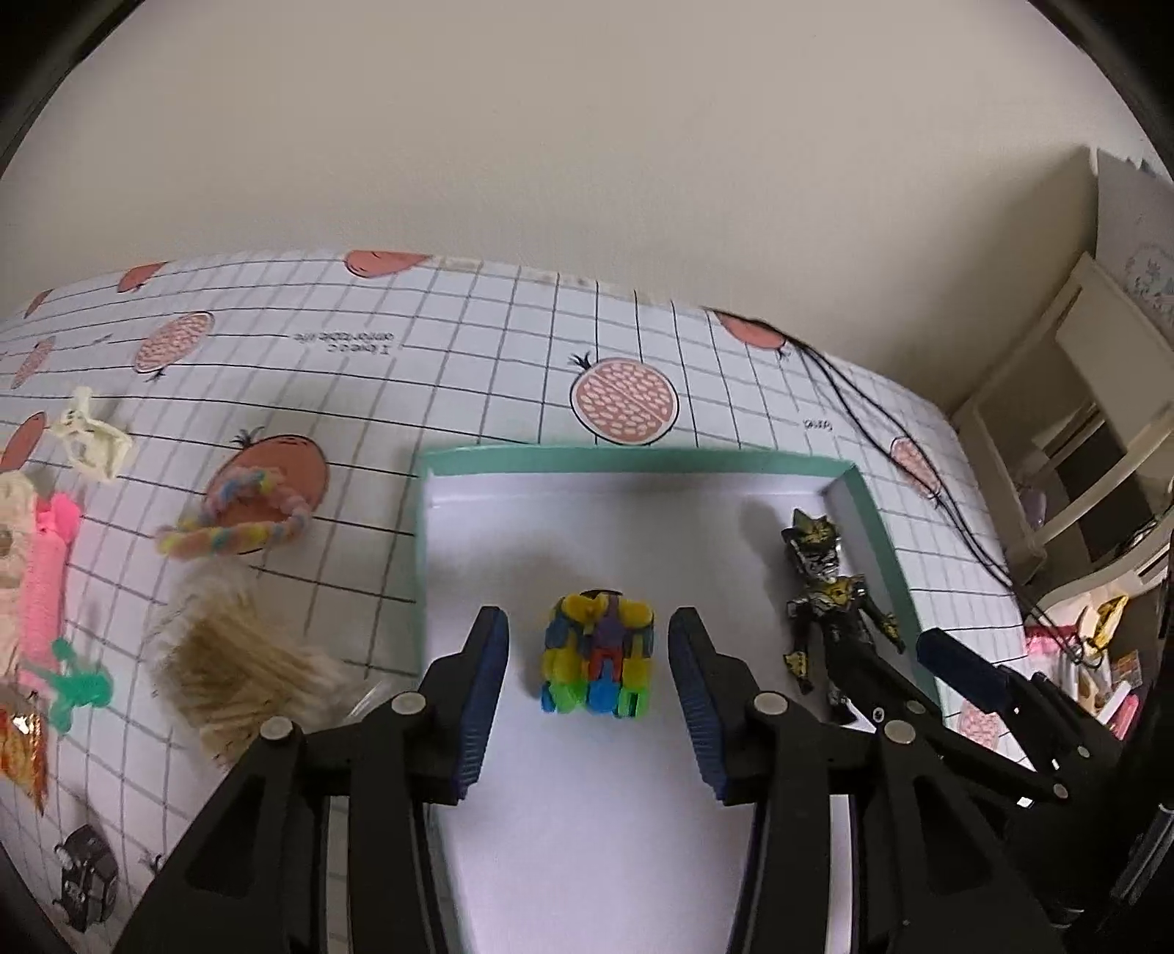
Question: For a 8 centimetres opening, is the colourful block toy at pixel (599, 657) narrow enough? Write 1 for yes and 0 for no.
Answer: 1

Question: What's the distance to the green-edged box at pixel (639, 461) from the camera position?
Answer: It's about 7.9 inches away.

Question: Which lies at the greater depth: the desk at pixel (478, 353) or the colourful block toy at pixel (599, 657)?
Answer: Probably the desk.

